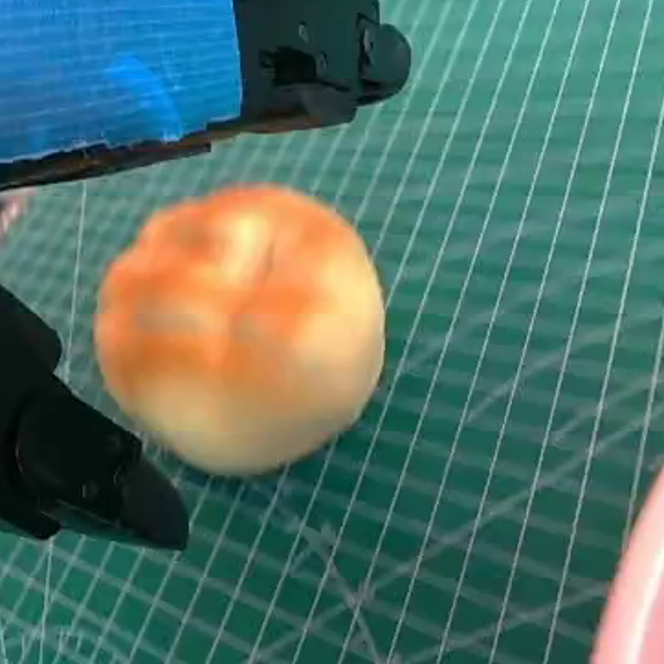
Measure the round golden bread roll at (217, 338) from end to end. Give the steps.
True size ≈ 7.3 cm
Edge pixels: (105, 376), (378, 285)
Size in pixels = sqrt((378 - 105)^2 + (376 - 285)^2) = 288 px
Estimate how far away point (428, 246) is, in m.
0.210
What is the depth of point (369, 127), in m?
0.247
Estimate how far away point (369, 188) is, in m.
0.231
